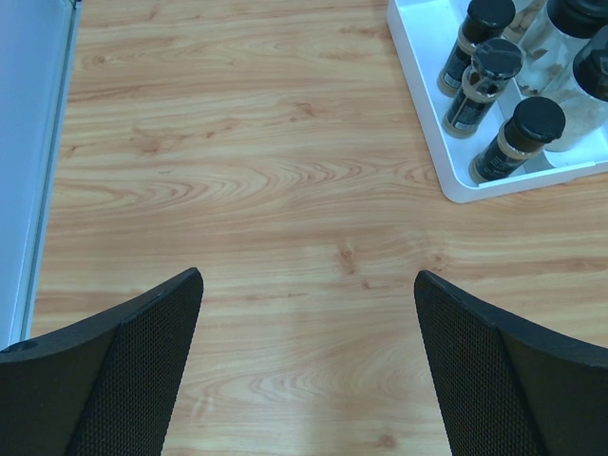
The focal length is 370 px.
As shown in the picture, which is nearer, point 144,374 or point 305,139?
point 144,374

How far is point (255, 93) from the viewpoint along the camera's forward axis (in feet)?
1.428

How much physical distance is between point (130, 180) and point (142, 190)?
1.9cm

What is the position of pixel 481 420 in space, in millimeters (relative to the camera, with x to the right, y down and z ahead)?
(43, 48, 92)

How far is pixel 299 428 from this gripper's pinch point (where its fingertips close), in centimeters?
24.5

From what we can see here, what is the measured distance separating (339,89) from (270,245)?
0.202 metres

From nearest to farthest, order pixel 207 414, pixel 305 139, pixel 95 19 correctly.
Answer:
pixel 207 414
pixel 305 139
pixel 95 19

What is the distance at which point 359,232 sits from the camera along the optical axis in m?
0.384

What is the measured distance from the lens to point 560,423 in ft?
0.210

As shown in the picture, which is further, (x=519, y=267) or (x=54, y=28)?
(x=54, y=28)

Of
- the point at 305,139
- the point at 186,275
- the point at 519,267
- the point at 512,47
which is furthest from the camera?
the point at 305,139

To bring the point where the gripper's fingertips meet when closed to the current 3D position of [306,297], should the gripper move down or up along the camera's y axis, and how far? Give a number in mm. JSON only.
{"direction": "down", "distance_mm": 46}

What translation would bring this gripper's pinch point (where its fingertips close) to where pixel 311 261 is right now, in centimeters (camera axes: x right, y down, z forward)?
(0.2, 1.1, 22.8)

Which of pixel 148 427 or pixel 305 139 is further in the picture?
pixel 305 139

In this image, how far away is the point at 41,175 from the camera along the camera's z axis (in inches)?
18.07

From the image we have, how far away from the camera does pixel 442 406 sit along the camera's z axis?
120mm

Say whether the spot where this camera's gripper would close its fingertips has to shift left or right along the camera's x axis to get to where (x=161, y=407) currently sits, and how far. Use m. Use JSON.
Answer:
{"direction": "left", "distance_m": 0.044}

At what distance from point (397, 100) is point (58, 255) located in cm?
40.9

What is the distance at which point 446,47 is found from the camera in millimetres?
441

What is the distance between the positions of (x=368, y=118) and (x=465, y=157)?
115 mm

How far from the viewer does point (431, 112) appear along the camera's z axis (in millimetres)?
378

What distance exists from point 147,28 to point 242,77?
150mm

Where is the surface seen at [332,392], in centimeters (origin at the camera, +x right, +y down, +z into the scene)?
(2.1, 15.0, 34.2)

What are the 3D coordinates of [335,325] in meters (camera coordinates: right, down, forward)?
(0.025, 0.091, 0.359)

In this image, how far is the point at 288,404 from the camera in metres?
0.341

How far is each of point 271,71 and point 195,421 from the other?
386 mm

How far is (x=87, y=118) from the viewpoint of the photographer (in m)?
0.434
